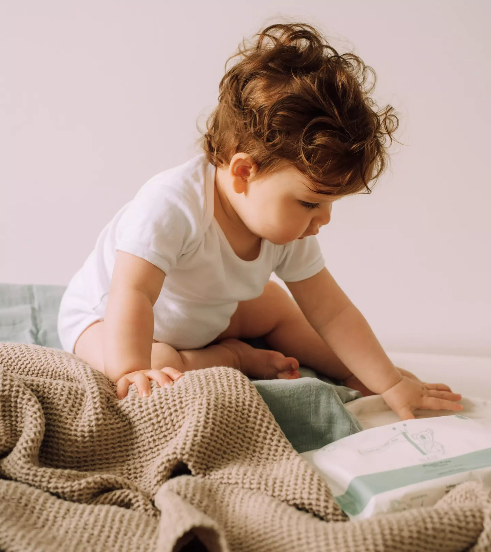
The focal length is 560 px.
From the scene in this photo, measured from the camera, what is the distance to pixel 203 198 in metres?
0.88

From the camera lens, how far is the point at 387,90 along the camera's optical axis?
1514 millimetres

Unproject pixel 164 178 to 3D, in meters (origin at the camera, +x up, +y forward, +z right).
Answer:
(0.15, 0.87, -0.13)

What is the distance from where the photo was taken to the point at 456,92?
58.6 inches

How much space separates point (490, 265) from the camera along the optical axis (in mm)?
1552

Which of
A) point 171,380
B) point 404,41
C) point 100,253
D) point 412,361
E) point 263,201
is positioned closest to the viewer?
point 171,380

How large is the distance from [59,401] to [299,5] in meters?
1.31

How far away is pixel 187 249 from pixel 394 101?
915mm

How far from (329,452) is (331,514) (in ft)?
0.43

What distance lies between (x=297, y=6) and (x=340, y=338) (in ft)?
3.24

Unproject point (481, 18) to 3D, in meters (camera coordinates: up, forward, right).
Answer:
(0.66, 1.44, 0.61)

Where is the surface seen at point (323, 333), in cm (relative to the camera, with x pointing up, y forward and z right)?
(-10, 100, 14)

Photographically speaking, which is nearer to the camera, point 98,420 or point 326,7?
point 98,420

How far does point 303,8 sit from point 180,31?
34 cm

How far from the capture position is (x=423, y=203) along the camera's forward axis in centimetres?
156

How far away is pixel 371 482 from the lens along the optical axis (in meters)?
0.53

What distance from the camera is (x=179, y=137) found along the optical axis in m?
1.63

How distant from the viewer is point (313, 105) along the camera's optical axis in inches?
30.5

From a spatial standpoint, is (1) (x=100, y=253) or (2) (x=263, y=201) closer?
(2) (x=263, y=201)

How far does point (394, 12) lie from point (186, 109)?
619mm

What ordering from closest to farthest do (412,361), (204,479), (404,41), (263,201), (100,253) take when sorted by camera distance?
(204,479), (263,201), (100,253), (412,361), (404,41)

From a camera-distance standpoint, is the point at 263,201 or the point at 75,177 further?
the point at 75,177

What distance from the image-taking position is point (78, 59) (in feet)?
5.31
